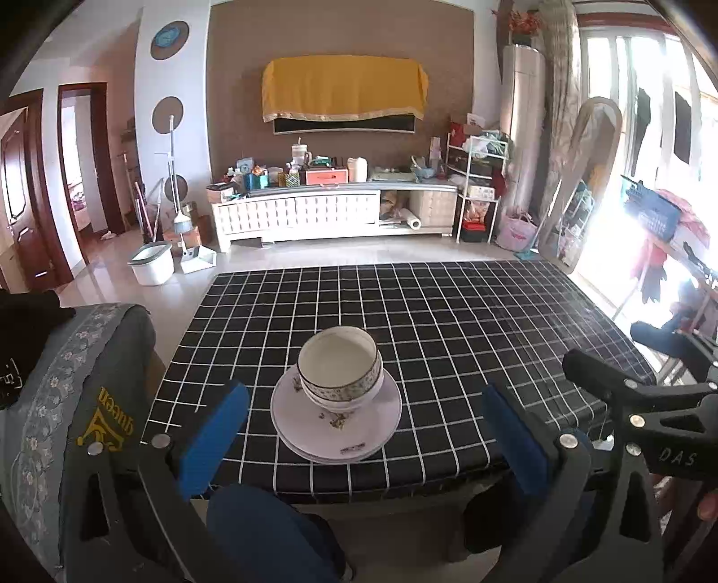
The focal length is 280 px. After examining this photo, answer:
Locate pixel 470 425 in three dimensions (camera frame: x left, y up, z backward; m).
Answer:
(-0.166, -0.192, -0.368)

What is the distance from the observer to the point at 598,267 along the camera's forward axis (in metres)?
1.533

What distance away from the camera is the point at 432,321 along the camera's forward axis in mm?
571

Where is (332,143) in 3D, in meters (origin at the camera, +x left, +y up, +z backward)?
(0.220, 1.141, -1.765)

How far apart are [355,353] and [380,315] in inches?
10.02

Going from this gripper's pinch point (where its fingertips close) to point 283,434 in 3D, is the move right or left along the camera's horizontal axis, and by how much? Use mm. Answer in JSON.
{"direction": "left", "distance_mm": 99}

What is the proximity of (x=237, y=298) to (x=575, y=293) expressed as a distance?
38.43 inches

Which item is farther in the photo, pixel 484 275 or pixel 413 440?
pixel 484 275

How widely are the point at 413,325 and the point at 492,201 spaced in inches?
66.70

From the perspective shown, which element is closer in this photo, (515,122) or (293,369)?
(293,369)

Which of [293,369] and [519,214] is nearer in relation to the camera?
[293,369]

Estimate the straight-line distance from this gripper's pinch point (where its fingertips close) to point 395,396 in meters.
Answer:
0.262

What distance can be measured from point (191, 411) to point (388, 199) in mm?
1915

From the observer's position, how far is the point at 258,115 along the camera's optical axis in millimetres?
1548

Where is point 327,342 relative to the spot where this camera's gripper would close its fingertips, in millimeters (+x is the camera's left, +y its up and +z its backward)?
(45, -21, -227)

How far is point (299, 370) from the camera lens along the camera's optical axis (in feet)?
1.051

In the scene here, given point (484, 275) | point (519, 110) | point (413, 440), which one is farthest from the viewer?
point (519, 110)

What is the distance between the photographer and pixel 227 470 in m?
0.293

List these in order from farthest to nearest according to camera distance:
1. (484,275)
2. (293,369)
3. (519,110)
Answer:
(519,110) > (484,275) > (293,369)

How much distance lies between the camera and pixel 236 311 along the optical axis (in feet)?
1.905

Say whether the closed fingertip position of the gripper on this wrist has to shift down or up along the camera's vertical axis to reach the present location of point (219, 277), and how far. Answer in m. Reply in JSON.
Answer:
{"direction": "up", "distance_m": 0.098}

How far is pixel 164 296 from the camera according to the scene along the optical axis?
4.339ft

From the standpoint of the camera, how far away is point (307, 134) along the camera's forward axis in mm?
1695

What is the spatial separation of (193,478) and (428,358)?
1.513 feet

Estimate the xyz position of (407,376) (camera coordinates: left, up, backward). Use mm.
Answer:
(-76, -129, -453)

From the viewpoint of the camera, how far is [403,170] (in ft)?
6.368

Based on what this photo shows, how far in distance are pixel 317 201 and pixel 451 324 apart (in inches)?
55.48
